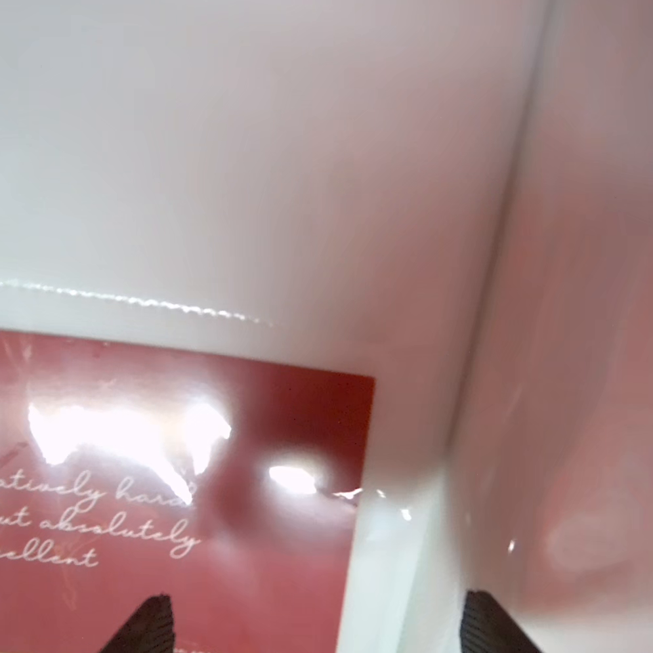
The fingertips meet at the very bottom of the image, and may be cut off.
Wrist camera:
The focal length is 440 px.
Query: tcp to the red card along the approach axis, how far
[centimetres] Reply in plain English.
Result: 2.5cm along the approach axis.
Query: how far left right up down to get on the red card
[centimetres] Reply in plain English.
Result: Shift it 7.9cm left and 1.4cm up.
